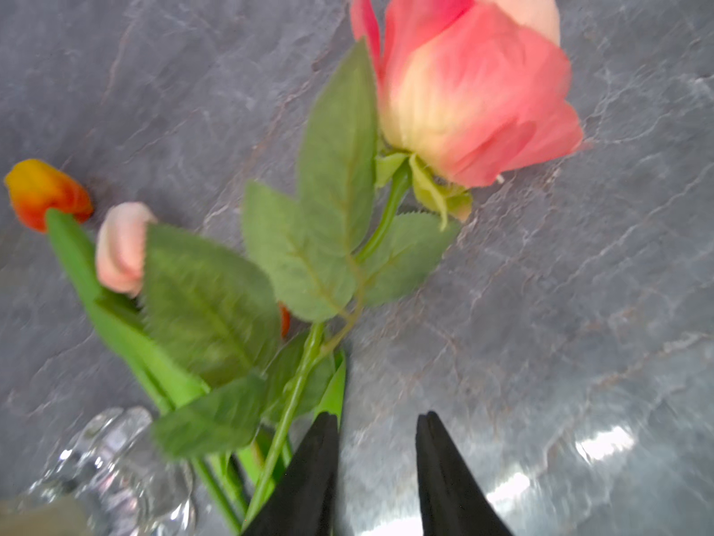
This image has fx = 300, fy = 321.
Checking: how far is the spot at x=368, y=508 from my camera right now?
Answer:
13.9cm
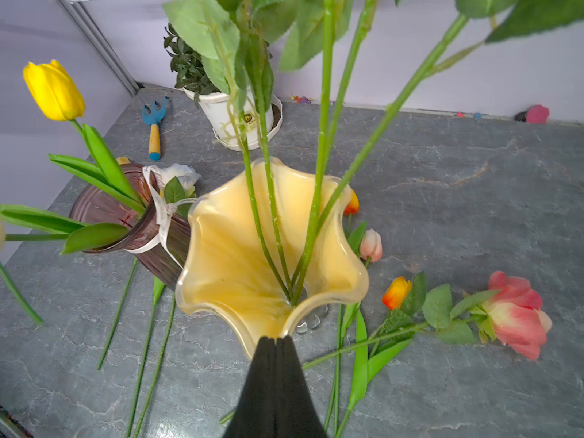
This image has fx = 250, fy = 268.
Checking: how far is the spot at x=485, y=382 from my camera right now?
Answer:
31.8cm
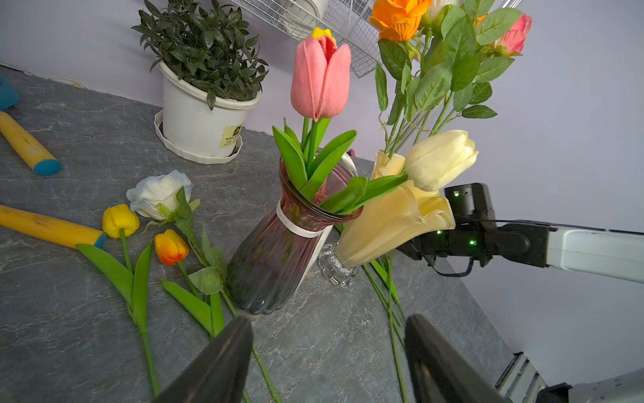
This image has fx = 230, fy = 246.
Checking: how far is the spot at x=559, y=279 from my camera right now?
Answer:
56.2cm
